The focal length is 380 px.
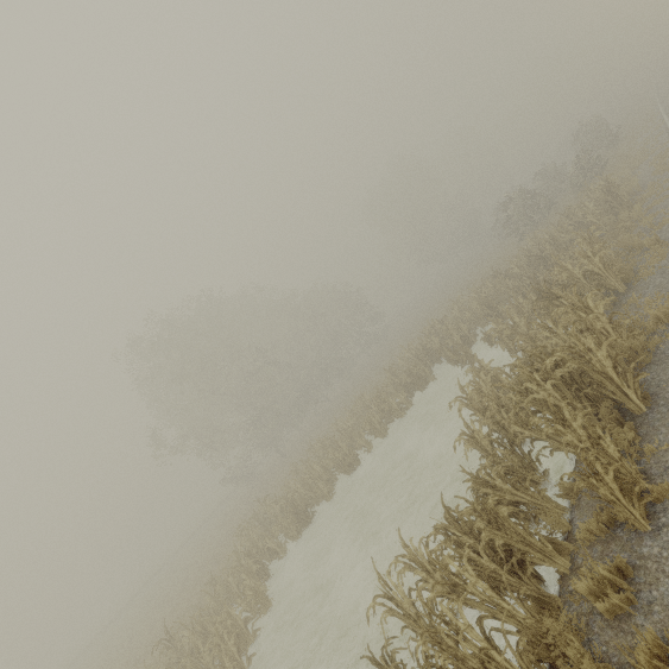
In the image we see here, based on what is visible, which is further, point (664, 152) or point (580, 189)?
point (580, 189)

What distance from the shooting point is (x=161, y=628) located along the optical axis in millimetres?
20983

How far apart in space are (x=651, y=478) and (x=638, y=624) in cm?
210

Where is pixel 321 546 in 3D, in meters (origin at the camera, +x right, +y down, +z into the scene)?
(-0.52, 8.48, 15.04)

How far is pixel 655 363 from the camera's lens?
7.24m

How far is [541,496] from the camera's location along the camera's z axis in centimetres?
641

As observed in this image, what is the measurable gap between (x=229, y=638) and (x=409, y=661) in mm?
7023

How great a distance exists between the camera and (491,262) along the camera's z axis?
32.7 meters

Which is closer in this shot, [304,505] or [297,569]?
[297,569]

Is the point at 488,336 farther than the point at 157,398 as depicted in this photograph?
No

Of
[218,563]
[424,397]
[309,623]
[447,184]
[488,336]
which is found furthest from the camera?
[447,184]

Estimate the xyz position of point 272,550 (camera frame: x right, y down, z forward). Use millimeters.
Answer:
(-2551, 8966, 15593)

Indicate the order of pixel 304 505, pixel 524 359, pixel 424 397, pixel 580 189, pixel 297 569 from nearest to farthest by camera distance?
pixel 524 359 < pixel 297 569 < pixel 304 505 < pixel 424 397 < pixel 580 189

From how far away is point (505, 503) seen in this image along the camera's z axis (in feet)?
23.0

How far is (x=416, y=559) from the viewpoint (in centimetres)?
659

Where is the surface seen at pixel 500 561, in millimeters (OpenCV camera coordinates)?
(2651, 3620, 5932)

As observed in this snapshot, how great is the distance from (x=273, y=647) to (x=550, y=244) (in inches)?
729

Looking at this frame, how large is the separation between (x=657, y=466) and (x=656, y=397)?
162 centimetres

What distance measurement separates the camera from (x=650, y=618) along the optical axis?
4.05 metres
